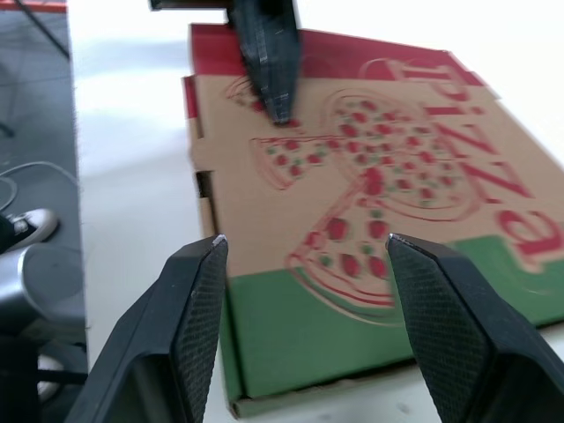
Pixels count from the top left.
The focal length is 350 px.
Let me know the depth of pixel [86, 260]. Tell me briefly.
The camera sees pixel [86, 260] at a depth of 228 millimetres.
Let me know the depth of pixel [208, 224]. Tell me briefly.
The camera sees pixel [208, 224] at a depth of 154 millimetres.
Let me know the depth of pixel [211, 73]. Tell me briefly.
The camera sees pixel [211, 73] at a depth of 195 millimetres.
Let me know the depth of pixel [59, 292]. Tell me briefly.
The camera sees pixel [59, 292] at a depth of 356 millimetres.
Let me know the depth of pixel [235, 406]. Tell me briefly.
The camera sees pixel [235, 406] at a depth of 118 millimetres.
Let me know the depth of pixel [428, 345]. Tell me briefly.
The camera sees pixel [428, 345] at a depth of 79 millimetres.
